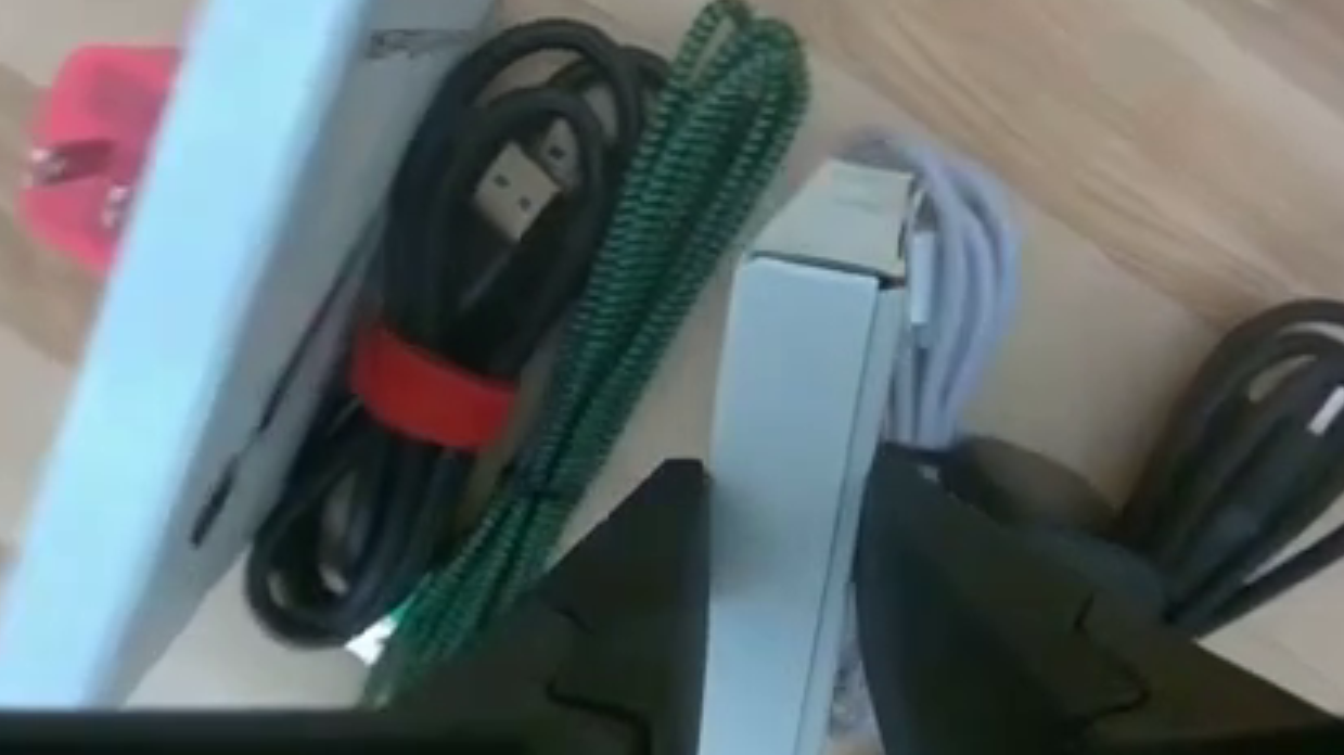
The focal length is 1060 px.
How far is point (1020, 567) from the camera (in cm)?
8.0
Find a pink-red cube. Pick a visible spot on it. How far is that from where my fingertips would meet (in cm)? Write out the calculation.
Where the fingertips would meet: at (785, 496), depth ≈ 10.9 cm
Pink-red cube: at (92, 148), depth ≈ 16.3 cm
Ahead = object depth − fingertip depth = 16.3 − 10.9 = 5.4 cm
Right of the fingertips ≈ -10.2 cm
Down from the fingertips ≈ -4.5 cm
Straight-line distance = √(ahead² + right² + down²) = √(5.4² + (-10.2)² + (-4.5)²) = 12.4 cm
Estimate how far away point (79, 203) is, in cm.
16.6
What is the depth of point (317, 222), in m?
0.14
